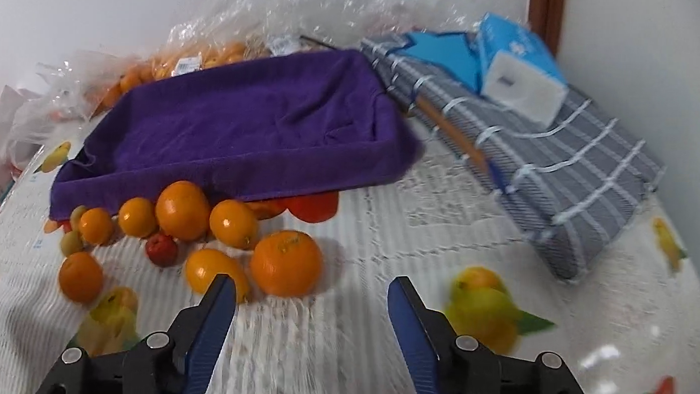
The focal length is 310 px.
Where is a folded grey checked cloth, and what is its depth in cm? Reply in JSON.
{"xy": [556, 162], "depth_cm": 20.2}
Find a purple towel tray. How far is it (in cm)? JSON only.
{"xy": [250, 122], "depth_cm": 30.8}
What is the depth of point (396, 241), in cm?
19.7
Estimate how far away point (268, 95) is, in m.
0.35
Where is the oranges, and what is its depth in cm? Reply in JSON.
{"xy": [183, 210], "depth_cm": 19.6}
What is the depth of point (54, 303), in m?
0.18
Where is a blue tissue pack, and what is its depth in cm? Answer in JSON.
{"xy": [520, 72], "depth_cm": 22.3}
